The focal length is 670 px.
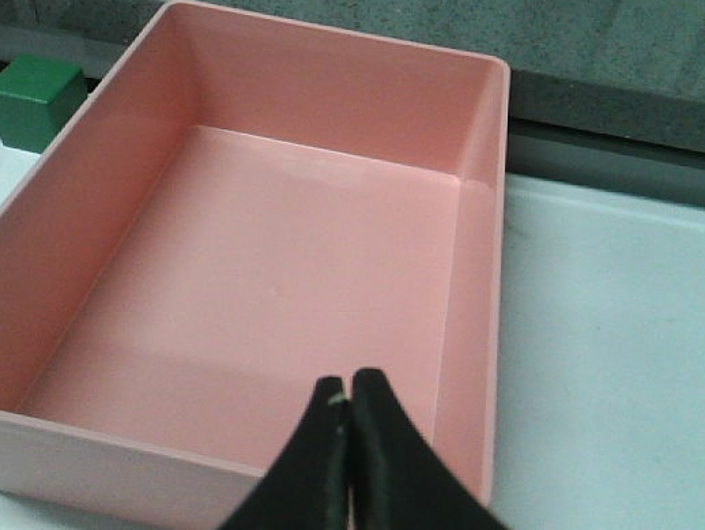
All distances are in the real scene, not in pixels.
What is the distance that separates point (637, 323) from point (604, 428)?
89 mm

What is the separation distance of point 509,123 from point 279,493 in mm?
469

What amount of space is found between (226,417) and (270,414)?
2.3 cm

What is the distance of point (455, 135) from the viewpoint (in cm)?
49.8

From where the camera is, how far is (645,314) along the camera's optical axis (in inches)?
17.89

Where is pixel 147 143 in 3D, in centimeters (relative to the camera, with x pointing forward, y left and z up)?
(45.5, 14.0, 8.3)

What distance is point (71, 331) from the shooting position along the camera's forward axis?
389 mm

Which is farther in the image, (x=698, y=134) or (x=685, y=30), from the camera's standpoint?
(x=685, y=30)

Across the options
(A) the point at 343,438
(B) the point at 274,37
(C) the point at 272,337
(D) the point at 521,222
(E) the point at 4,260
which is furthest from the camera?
(D) the point at 521,222

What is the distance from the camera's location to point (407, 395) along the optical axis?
0.39m

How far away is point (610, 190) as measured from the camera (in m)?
0.54

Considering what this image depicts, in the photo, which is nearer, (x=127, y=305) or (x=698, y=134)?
(x=127, y=305)

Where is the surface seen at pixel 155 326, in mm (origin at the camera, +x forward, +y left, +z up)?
(398, 116, -36)

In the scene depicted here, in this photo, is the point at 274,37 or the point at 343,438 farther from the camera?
the point at 274,37

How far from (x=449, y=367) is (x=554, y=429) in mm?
72

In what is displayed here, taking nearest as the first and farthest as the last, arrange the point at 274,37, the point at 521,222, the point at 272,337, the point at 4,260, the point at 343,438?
the point at 343,438 < the point at 4,260 < the point at 272,337 < the point at 274,37 < the point at 521,222

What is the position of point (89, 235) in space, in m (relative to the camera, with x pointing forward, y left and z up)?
(0.396, 0.156, 0.018)

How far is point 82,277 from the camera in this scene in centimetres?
39.8

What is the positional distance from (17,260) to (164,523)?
0.476ft

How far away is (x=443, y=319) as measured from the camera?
43.0cm

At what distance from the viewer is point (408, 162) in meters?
0.52

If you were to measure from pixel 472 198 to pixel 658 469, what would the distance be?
0.19 metres

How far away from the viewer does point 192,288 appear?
42.1 cm
